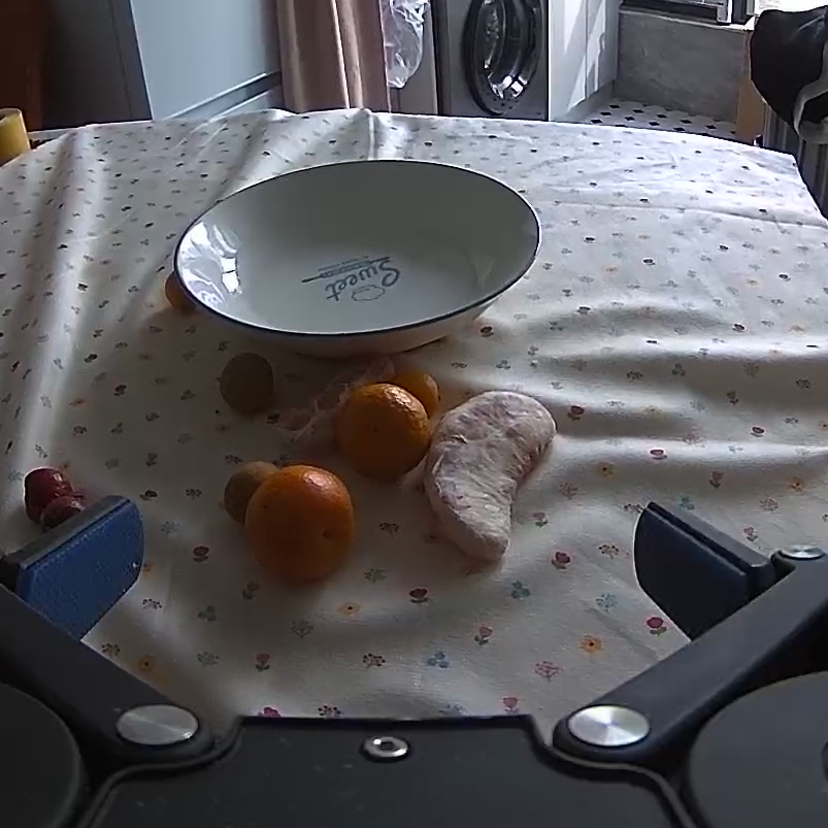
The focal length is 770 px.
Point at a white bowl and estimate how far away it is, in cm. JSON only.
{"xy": [358, 253], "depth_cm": 48.6}
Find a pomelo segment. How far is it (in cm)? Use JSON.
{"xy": [482, 469], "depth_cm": 31.2}
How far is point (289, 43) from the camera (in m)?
1.410
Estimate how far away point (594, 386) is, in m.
0.370
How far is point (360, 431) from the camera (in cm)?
32.0
